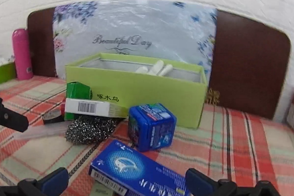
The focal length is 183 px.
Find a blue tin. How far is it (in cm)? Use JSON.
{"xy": [151, 126], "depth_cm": 24.6}
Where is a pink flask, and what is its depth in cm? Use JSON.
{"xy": [22, 54], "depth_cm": 54.9}
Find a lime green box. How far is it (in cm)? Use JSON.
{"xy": [150, 88], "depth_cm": 31.2}
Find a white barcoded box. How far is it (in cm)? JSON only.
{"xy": [94, 108], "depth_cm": 24.0}
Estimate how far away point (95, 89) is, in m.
0.352
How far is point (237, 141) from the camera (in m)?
0.291
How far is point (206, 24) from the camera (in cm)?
35.5
